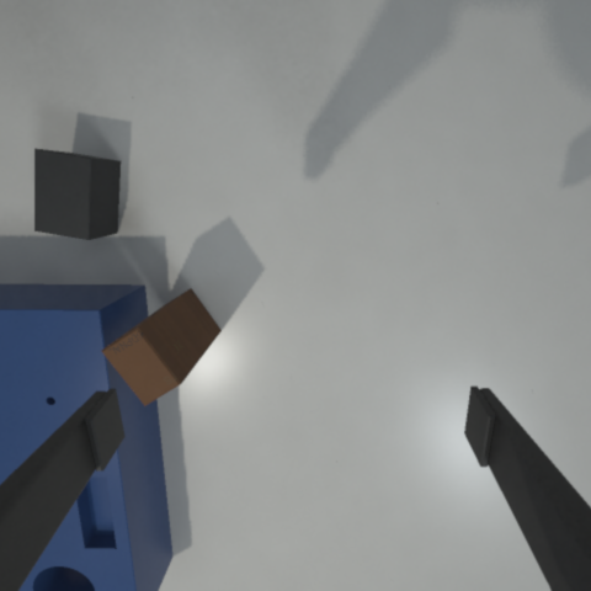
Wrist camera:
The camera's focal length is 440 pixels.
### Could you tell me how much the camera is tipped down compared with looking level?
About 75°

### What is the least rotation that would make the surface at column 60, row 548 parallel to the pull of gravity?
About 90°

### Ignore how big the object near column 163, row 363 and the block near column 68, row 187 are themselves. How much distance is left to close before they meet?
About 4.8 cm

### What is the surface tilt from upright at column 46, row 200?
About 90°

